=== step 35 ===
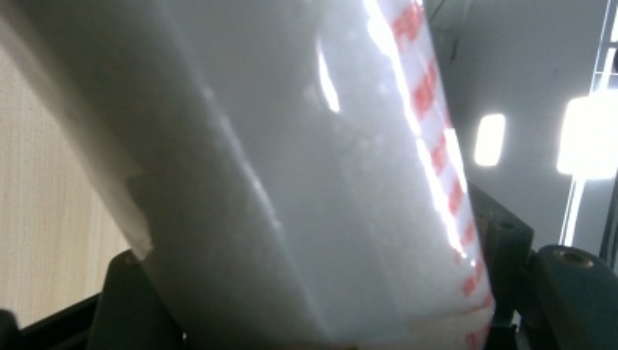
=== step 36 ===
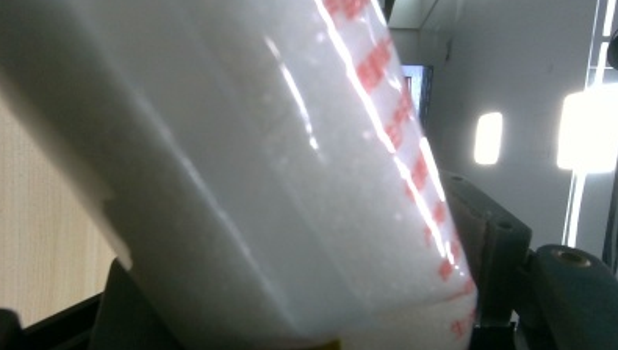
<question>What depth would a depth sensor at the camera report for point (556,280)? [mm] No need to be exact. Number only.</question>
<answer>64</answer>
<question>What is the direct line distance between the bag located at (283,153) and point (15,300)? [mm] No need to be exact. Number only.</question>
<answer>222</answer>
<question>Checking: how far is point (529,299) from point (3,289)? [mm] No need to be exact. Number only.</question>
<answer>235</answer>
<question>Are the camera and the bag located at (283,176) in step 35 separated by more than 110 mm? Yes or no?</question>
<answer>No</answer>
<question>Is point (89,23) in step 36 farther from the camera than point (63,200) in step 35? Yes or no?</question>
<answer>No</answer>
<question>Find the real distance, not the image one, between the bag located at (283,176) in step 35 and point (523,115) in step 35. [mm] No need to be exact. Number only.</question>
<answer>1777</answer>
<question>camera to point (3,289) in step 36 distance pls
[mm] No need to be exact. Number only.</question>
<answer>176</answer>
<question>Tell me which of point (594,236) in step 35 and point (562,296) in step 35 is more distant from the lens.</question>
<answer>point (594,236) in step 35</answer>
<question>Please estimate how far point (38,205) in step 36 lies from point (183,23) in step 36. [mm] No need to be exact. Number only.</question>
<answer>209</answer>
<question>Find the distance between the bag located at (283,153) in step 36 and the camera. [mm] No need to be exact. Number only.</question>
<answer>46</answer>
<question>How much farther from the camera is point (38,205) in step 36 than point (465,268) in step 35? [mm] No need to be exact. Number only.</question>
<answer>124</answer>
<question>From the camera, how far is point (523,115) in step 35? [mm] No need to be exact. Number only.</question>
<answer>1523</answer>
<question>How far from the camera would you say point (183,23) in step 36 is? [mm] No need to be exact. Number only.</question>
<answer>39</answer>
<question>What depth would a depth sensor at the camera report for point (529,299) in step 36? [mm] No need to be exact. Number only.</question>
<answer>70</answer>
